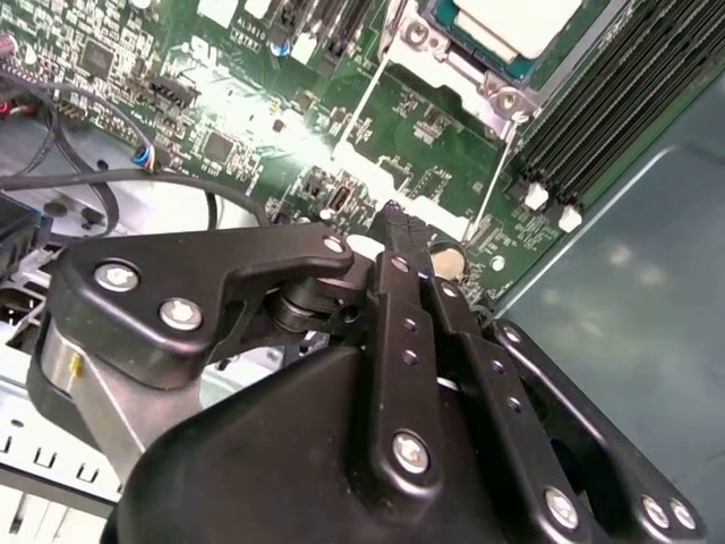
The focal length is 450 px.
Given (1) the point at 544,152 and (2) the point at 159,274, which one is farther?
(1) the point at 544,152

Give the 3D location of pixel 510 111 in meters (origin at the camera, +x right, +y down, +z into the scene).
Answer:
(0.063, -0.066, 0.188)

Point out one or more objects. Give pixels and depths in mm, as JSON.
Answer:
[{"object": "small flat square cpu", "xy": [515, 20], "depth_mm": 167}, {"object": "green motherboard", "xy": [419, 136], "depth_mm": 199}]

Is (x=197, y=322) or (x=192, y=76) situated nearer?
(x=197, y=322)

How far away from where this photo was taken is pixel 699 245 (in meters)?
0.16

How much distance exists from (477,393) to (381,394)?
26 millimetres

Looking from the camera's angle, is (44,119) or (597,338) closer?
(597,338)

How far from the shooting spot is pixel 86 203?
0.24 meters

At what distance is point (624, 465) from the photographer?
8.9 centimetres

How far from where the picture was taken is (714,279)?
0.477ft

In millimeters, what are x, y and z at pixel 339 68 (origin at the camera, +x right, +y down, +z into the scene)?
(-9, -83, 185)

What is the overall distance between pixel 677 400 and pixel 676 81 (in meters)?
0.13

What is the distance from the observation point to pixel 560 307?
8.00 inches

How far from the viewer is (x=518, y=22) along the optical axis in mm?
167

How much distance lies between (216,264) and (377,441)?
0.04 m

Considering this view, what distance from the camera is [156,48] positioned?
7.22 inches

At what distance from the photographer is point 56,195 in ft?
0.78
